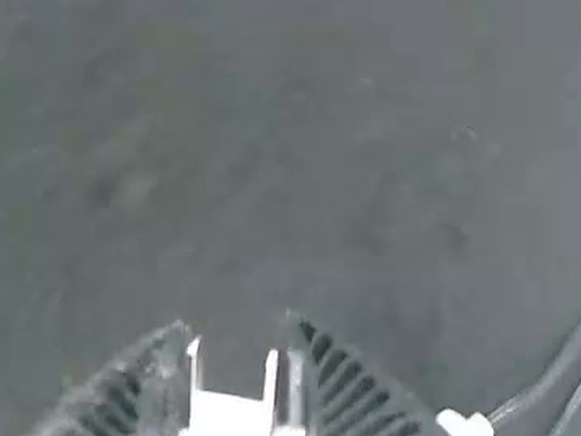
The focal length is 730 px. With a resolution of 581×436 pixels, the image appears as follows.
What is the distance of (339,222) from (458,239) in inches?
2.09

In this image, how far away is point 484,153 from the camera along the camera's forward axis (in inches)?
11.47

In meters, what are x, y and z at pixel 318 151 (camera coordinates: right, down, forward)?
(0.010, -0.024, 0.262)

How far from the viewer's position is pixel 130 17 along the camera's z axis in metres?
0.232

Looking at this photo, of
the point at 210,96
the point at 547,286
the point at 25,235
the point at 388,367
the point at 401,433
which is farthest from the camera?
the point at 547,286

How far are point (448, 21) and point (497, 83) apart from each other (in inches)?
1.26

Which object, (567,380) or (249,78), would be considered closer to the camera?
(249,78)

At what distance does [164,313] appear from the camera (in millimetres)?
244

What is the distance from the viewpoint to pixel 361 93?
267 mm

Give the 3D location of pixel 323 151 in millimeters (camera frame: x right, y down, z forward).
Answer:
(12, -24, 263)

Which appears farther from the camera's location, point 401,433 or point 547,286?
point 547,286

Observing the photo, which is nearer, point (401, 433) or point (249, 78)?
point (401, 433)

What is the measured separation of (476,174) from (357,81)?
0.207ft

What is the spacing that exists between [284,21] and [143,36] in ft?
0.161

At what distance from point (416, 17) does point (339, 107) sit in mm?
46

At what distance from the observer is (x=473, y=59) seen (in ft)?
0.937

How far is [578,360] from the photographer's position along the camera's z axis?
1.053ft

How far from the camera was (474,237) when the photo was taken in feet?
0.961

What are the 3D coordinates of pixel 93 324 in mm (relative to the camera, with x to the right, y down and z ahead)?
(-63, 34, 235)

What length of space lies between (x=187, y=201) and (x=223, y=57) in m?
0.049

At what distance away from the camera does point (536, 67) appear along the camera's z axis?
29.8cm

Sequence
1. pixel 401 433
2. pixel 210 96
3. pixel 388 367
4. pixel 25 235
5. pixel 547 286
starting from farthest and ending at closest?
pixel 547 286 > pixel 388 367 > pixel 210 96 > pixel 25 235 > pixel 401 433

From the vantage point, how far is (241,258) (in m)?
0.254
